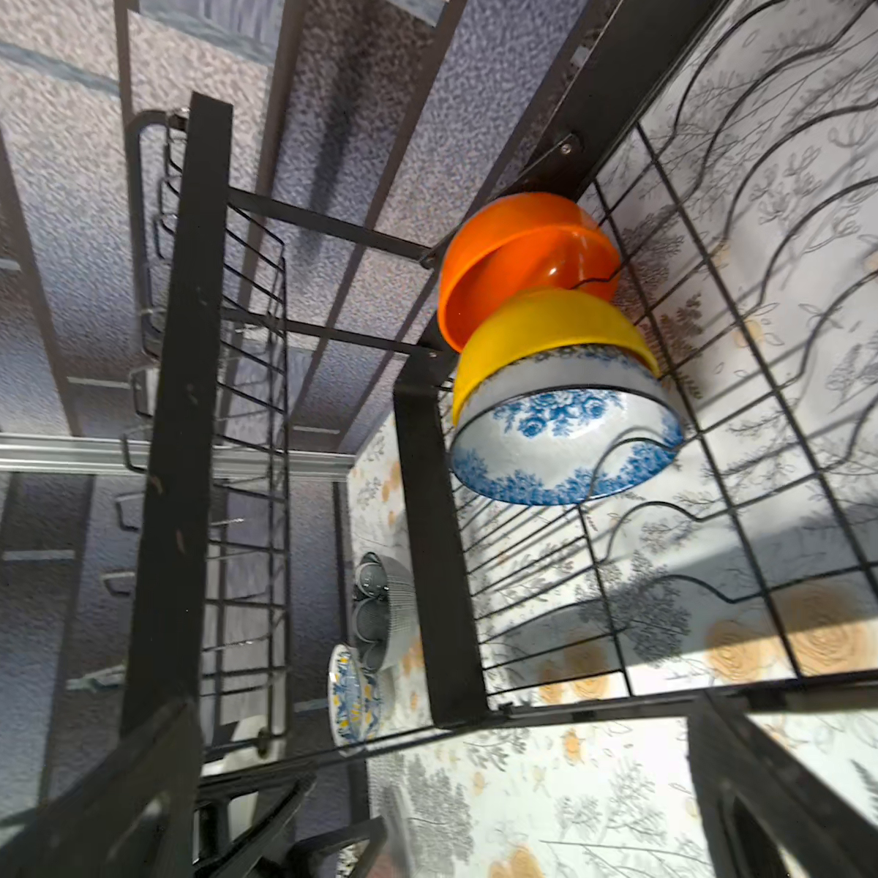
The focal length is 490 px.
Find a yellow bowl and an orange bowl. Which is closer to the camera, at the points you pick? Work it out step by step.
Yellow bowl: pixel (548, 318), depth ≈ 23.2 cm
Orange bowl: pixel (519, 263), depth ≈ 32.3 cm
Depths: 23.2 < 32.3
Closer to the camera: yellow bowl
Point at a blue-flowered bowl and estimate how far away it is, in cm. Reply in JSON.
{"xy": [553, 418], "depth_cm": 30.5}
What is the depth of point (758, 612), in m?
0.231
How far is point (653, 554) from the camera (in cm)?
28.4
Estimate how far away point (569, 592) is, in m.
0.343
